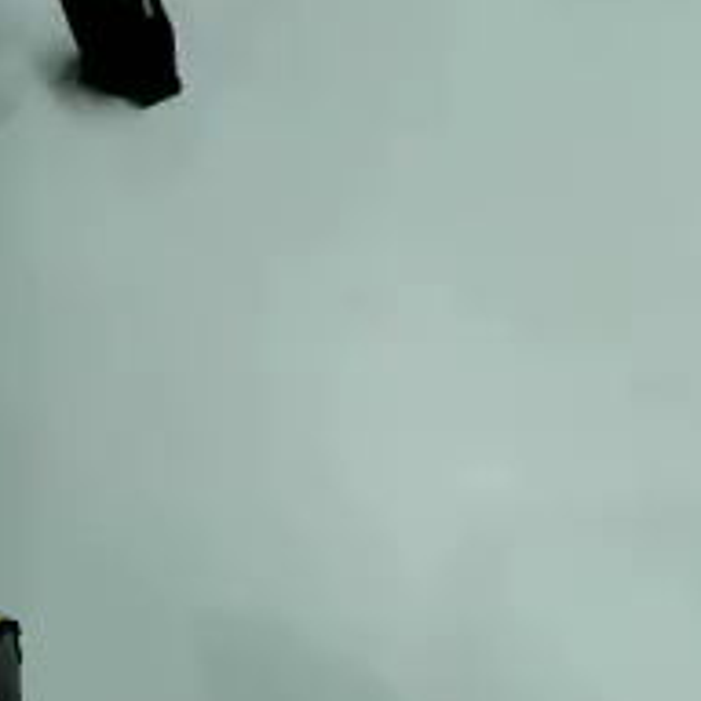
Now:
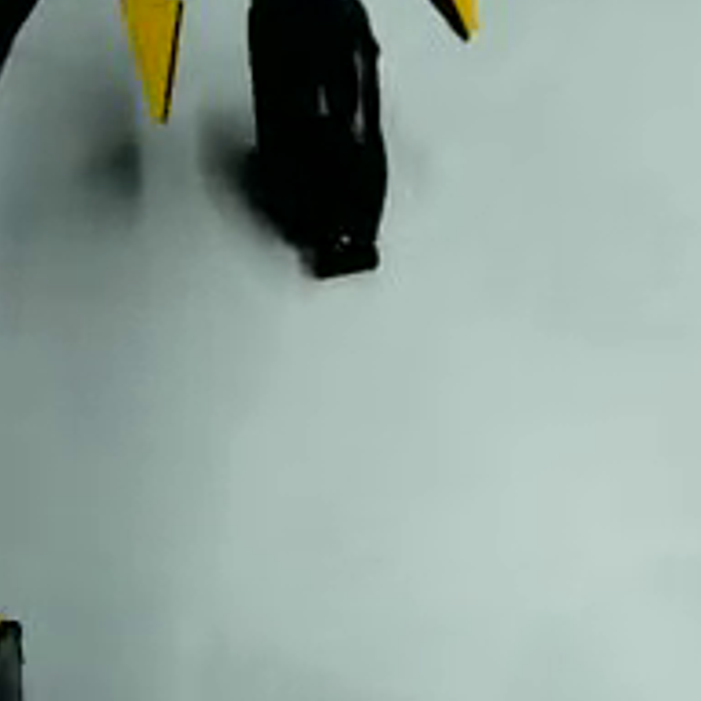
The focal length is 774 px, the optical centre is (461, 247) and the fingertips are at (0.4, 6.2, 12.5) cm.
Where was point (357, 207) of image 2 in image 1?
[158, 61]
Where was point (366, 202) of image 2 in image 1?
[172, 52]
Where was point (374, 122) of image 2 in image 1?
out of view
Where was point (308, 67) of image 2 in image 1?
out of view
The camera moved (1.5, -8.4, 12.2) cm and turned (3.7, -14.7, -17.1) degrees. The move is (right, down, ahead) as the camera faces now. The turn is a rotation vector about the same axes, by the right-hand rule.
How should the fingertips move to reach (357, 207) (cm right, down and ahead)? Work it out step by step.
In image 1: (158, 61)
Lens distortion: too large to triangulate
Estimated depth ≈ 27.2 cm
Right of the camera = (x - centre x) × depth / focal length = (357 - 461) × 27.2 / 774 = -3.7 cm
Down from the camera = (y - centre y) × depth / focal length = (207 - 247) × 27.2 / 774 = -1.4 cm
From the fingertips = (right, down, depth) - fingertips = (-3.7, -1.4, 27.2) - (0.4, 6.2, 12.5) = (-4.1, -7.6, 14.7) cm
Is that point where the fingertips would close? no
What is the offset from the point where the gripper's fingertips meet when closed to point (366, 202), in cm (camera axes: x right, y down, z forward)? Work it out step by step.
In image 1: (172, 52)
Lens distortion: too large to triangulate
Estimated depth ≈ 27.3 cm
Right of the camera = (x - centre x) × depth / focal length = (366 - 461) × 27.3 / 774 = -3.4 cm
Down from the camera = (y - centre y) × depth / focal length = (202 - 247) × 27.3 / 774 = -1.6 cm
From the fingertips = (right, down, depth) - fingertips = (-3.4, -1.6, 27.3) - (0.4, 6.2, 12.5) = (-3.8, -7.8, 14.8) cm
Is that point where the fingertips would close? no
